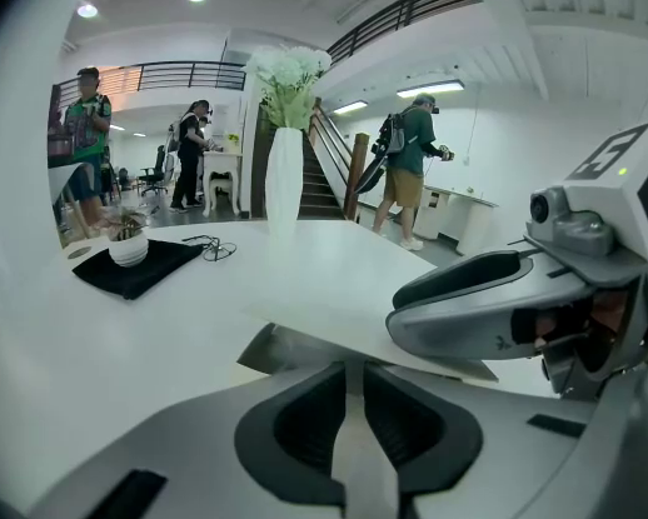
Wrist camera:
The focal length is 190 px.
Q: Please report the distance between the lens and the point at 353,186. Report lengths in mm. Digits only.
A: 2702
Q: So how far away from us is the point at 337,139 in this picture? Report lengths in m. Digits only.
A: 3.168
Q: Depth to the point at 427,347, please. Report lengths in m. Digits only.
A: 0.080
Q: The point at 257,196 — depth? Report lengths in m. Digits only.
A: 2.270
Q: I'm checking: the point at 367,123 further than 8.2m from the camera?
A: no
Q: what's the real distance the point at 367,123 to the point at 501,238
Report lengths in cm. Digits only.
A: 363.5
